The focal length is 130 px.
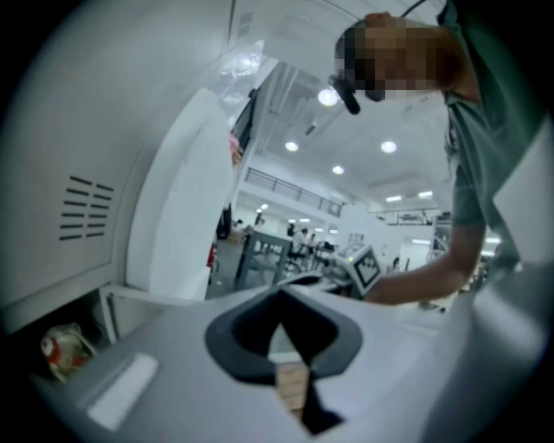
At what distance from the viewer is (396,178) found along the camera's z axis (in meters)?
4.731

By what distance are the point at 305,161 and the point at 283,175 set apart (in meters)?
1.395

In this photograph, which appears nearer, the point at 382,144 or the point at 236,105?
the point at 236,105

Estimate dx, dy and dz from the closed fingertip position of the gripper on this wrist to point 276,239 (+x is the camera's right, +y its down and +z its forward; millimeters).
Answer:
(-31, 105, 1095)

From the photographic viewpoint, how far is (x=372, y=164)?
194.24 inches

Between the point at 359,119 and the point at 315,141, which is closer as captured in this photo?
the point at 359,119

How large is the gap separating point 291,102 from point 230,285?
525.0 cm

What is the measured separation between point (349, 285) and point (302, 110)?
17.096 feet

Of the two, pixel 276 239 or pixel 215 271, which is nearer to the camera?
pixel 276 239

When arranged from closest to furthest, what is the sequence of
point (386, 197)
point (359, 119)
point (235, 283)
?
point (235, 283) < point (359, 119) < point (386, 197)

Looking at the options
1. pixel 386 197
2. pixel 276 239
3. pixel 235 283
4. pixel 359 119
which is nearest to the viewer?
pixel 276 239

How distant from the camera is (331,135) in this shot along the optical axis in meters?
4.349

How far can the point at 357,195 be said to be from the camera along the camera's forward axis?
23.396 feet

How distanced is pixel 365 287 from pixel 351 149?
620.8 cm

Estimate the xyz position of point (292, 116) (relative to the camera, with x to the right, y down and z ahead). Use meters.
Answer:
(0.470, -3.824, 3.921)

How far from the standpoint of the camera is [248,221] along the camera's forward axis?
6.081 m

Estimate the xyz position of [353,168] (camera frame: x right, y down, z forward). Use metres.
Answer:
(3.689, -2.685, 5.678)

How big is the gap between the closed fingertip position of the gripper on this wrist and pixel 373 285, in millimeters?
180

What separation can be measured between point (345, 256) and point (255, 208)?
20.048ft

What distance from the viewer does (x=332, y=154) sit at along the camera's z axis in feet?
17.497

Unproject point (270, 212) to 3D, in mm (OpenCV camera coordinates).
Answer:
(-421, -490, 6379)

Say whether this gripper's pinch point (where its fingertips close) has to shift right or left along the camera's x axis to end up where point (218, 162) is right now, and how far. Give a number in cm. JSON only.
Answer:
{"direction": "left", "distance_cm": 18.6}

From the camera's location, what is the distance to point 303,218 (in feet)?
22.485

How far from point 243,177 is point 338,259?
19.485 feet

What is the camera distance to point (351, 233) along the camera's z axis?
20.227 feet

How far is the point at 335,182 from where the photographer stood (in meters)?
7.089

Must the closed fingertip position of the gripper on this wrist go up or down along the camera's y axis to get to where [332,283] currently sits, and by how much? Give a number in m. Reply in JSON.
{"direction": "down", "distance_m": 0.051}
